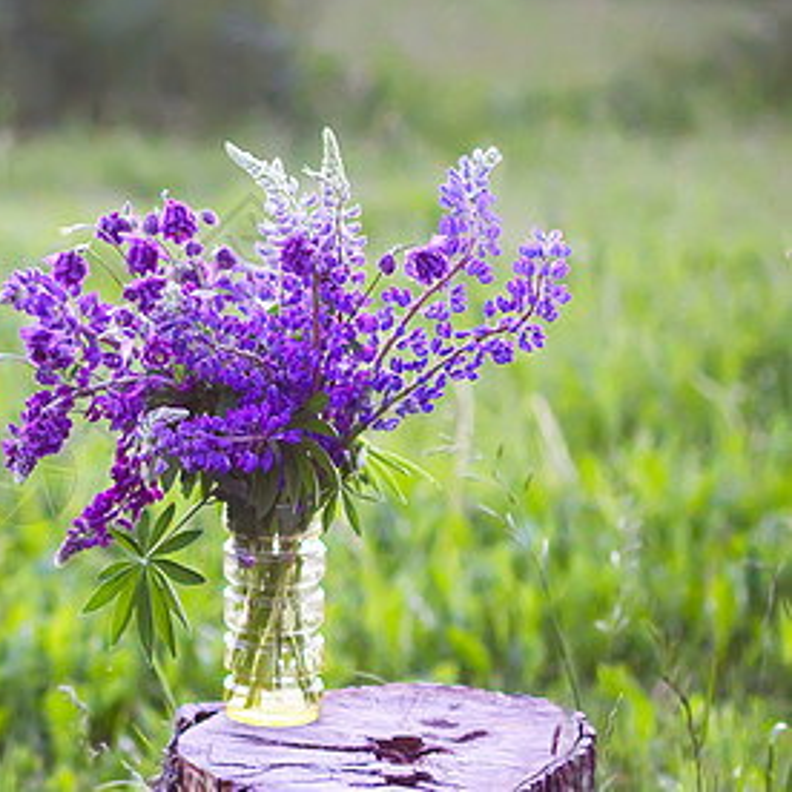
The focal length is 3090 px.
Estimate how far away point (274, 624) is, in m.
2.290
